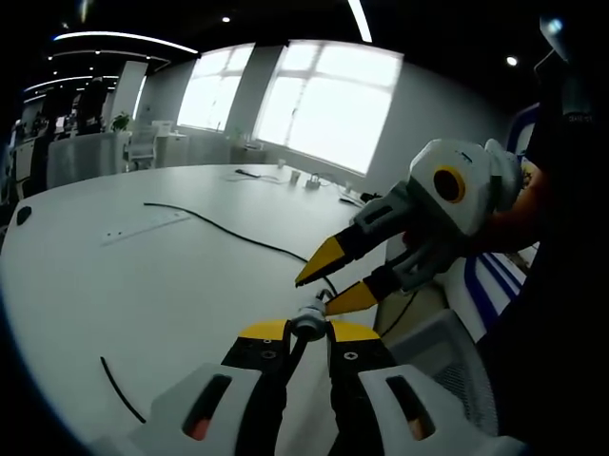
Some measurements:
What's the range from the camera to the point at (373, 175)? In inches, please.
The point at (373, 175) sits about 89.4 inches away.
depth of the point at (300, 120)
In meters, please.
That's 2.533 meters.
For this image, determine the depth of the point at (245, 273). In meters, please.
Maybe 0.414 meters.
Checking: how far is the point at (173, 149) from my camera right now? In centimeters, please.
285.4 centimeters from the camera.
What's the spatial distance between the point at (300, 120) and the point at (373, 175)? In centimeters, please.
Estimated: 129.0 centimeters.
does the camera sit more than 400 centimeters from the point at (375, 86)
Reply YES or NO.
NO.
